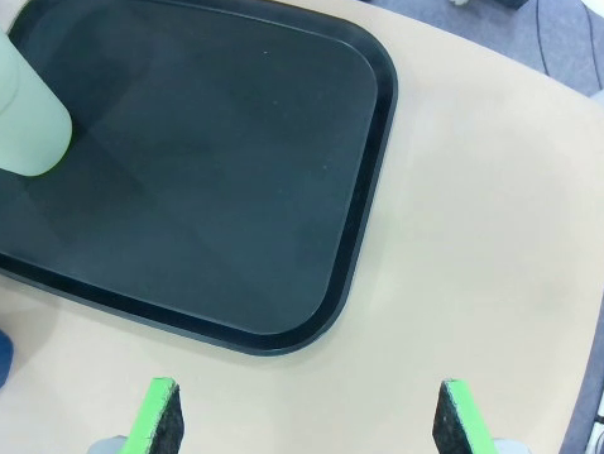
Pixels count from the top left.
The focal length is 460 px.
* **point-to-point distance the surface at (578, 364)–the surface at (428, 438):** 6.1 in
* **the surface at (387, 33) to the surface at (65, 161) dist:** 11.2 in
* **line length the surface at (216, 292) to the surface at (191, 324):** 1.2 in
